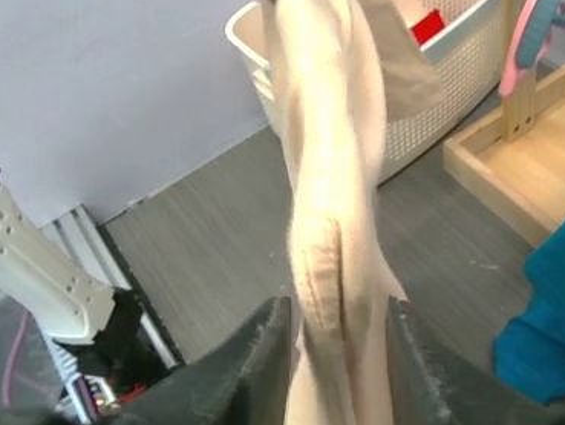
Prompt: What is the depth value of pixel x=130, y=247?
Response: 90.2 cm

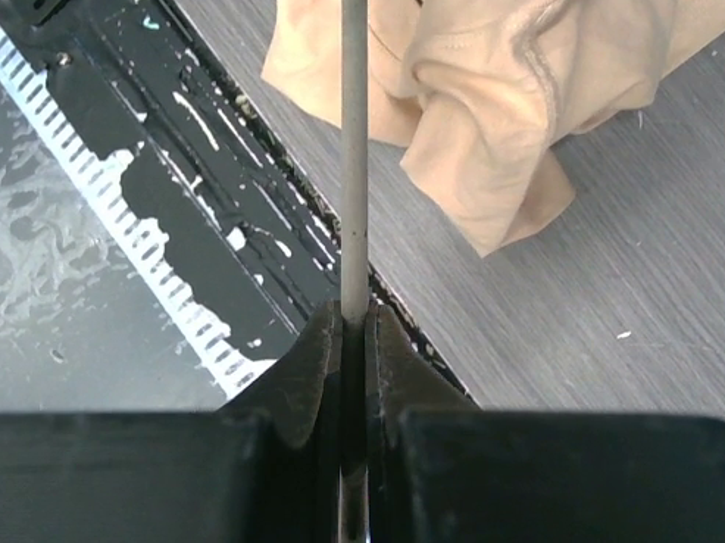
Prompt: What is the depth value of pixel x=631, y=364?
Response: 34.1 cm

